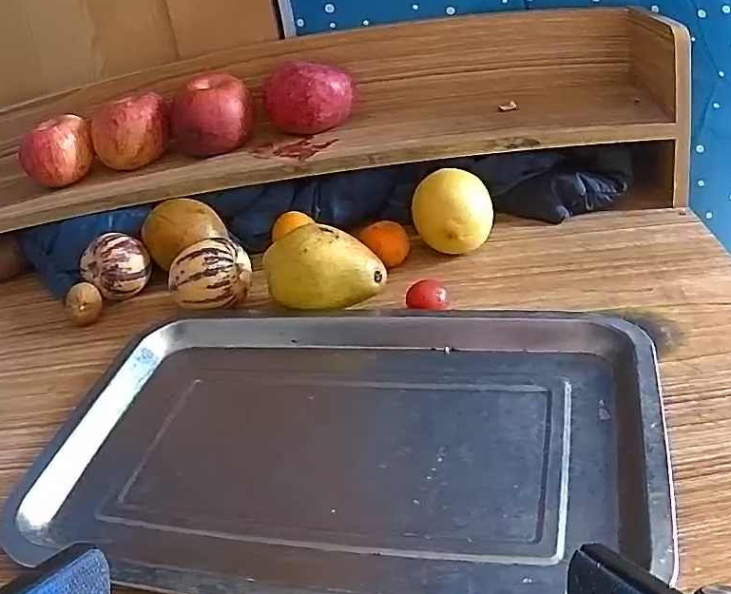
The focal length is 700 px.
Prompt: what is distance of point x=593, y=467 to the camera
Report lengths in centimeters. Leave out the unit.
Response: 30.0

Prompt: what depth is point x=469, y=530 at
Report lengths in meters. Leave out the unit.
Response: 0.281

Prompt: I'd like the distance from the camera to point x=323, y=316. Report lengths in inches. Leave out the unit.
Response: 16.3

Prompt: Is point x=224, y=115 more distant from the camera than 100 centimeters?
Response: no

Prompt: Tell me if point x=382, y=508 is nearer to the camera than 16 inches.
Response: yes

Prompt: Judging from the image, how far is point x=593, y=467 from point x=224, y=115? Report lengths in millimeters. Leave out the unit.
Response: 368

